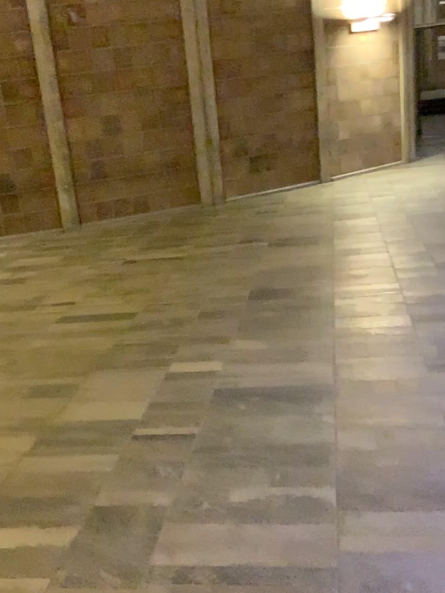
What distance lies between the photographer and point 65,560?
8.29ft

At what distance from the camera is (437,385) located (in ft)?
12.1

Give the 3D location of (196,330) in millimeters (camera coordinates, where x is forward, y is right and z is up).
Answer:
(4866, -161, -215)

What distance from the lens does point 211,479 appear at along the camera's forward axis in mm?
2999

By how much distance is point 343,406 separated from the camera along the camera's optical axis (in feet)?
11.7

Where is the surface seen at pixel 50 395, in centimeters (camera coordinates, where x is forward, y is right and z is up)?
(403, -90, -53)

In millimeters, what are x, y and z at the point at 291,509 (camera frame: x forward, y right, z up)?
(2734, 245, -753)

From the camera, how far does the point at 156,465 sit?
3.15 meters

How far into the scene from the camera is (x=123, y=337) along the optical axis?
4859 millimetres

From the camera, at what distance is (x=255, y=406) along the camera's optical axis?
145 inches

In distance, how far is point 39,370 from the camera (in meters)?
4.43

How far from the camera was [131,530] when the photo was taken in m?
2.67
